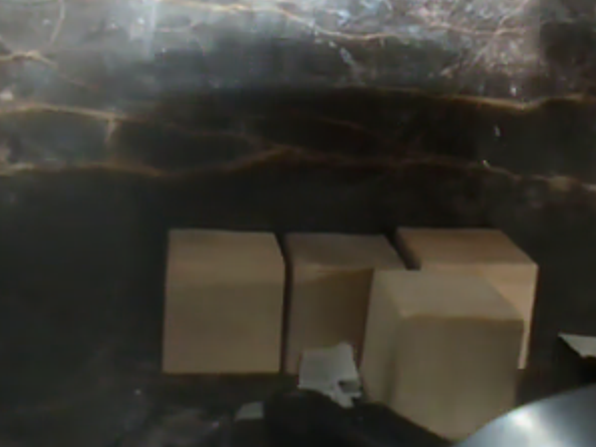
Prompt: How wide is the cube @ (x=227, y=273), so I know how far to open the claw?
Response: approx. 0.029 meters

